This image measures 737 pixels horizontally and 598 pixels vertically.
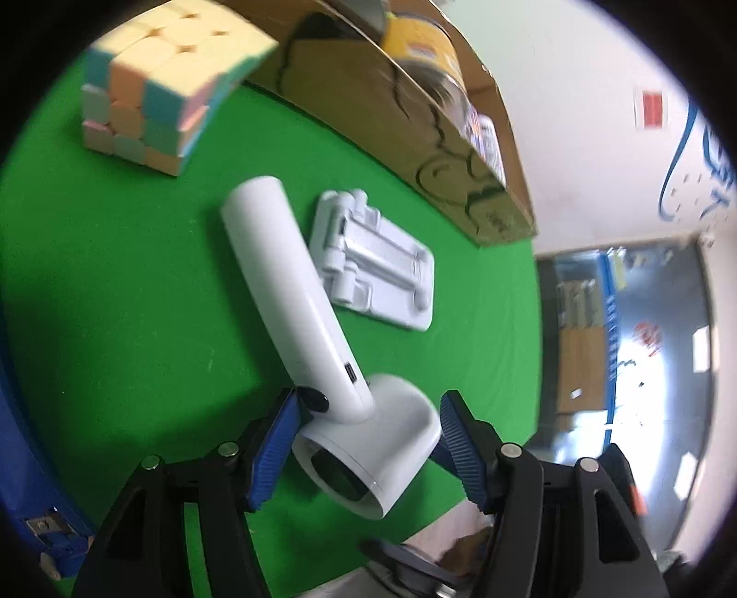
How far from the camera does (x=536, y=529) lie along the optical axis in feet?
0.13

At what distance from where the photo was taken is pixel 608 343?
5.438 feet

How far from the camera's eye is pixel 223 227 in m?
0.11

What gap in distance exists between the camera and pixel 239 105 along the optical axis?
0.11 m

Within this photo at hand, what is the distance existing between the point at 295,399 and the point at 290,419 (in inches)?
0.41

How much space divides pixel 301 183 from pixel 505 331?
34.8cm

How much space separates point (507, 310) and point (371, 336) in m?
0.30

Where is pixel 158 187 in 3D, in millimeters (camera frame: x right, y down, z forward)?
(-88, -54, 85)

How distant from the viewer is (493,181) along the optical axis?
0.18 m

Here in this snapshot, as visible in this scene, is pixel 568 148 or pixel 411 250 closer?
pixel 411 250

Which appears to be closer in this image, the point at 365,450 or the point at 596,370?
the point at 365,450

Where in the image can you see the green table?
(115, 299)

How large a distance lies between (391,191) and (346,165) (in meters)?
0.04

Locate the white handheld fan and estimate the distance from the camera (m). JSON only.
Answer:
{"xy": [323, 359], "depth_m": 0.107}

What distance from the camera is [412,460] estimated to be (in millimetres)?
112

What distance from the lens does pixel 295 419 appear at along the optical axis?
106 mm

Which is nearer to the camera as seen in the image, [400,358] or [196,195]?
[196,195]

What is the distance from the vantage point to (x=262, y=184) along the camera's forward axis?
0.10 meters

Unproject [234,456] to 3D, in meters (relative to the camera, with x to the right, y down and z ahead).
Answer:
(-0.039, 0.040, 0.068)
